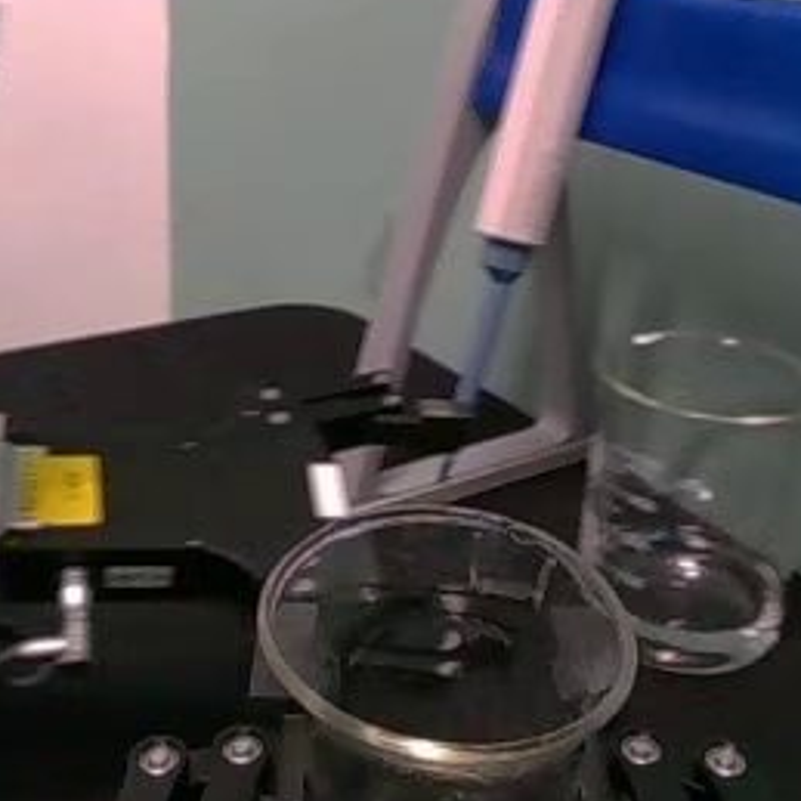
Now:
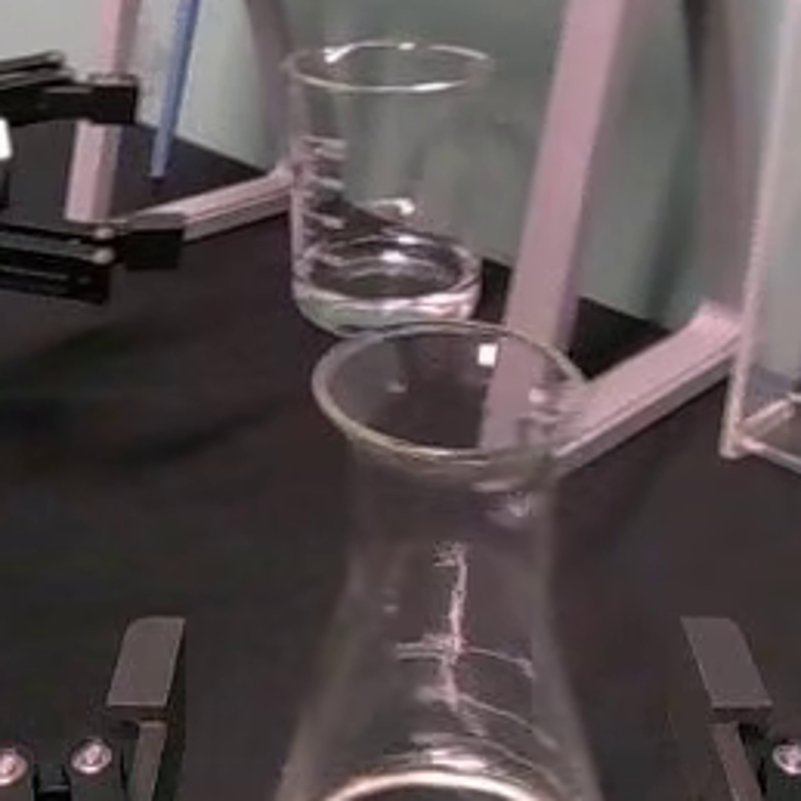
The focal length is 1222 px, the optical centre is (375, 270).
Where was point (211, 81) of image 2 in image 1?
[472, 311]
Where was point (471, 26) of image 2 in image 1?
[783, 323]
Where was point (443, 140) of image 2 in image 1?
[770, 470]
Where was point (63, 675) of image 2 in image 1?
out of view
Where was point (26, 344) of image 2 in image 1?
hidden
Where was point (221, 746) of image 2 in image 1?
out of view
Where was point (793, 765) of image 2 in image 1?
on the gripper
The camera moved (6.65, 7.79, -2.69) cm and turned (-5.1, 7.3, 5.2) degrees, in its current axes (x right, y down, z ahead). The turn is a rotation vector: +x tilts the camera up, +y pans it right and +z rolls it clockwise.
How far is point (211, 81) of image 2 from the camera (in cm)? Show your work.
Same point in image 1: (472, 311)
Lens distortion: small
Without the rotation = (472, 311) rotated by (5.1, -7.3, -5.2) degrees = (315, 200)
Disparity in y = 200 - 81 = 119 px
Pixels from centre = 200 - 270 = -70 px
Depth = (focal length × move down - pixels from centre × move ahead) / disparity = (1222 × 7.79 - (-70) × (-2.69)) / 119 = (9519.38 - 188.3) / 119 = 9331.08 / 119 = 78.4 cm
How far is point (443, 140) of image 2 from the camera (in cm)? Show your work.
Same point in image 1: (770, 470)
Lens distortion: small
Without the rotation = (770, 470) rotated by (5.1, -7.3, -5.2) degrees = (612, 327)
Disparity in y = 327 - 140 = 187 px
Pixels from centre = 327 - 270 = 57 px
Depth = (focal length × move down - pixels from centre × move ahead) / disparity = (1222 × 7.79 - 57 × (-2.69)) / 187 = (9519.38 - (-153.33)) / 187 = 9672.71 / 187 = 51.7 cm
